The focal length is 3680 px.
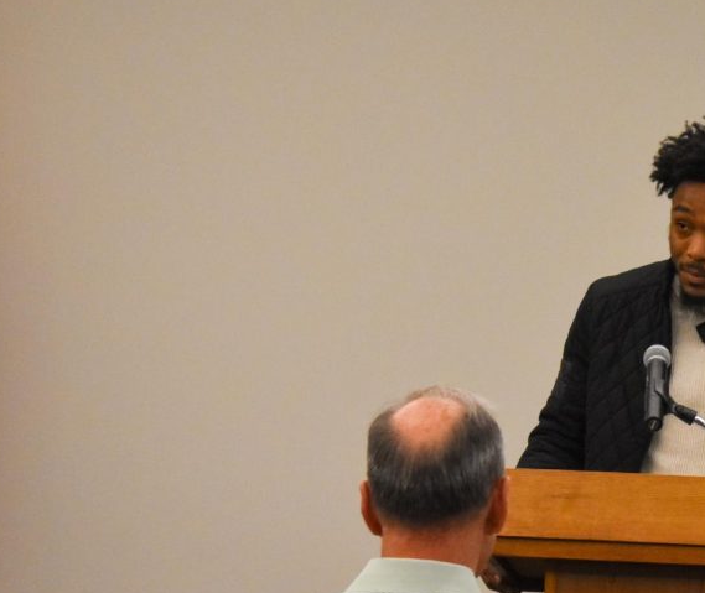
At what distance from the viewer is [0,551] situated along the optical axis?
1125 centimetres

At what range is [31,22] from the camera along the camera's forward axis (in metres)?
11.4

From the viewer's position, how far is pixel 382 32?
441 inches

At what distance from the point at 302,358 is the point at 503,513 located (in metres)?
6.69

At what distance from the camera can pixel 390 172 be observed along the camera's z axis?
1111 cm

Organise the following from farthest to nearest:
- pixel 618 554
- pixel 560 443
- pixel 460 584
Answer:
pixel 560 443
pixel 618 554
pixel 460 584

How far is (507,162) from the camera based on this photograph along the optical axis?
11.0m

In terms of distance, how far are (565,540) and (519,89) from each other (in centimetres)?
506

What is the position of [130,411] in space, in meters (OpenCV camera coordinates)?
(-0.67, 0.35, 11.18)

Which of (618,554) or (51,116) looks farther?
(51,116)

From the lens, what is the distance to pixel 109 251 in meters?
11.3

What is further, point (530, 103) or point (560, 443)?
point (530, 103)

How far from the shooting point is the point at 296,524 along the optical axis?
36.2ft

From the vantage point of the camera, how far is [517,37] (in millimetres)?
11060

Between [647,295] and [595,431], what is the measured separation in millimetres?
333

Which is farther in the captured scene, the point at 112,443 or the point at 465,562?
the point at 112,443

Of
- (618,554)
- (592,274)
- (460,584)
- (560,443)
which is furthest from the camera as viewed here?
(592,274)

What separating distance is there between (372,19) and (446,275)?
0.85 m

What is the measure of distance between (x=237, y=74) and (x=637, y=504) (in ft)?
17.8

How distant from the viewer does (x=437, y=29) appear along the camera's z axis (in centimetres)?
1114

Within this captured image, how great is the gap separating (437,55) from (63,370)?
1497 mm

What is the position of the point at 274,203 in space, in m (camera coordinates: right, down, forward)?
(-0.24, -0.28, 11.21)

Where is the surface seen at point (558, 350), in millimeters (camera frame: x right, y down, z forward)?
(607, 161, 10853)
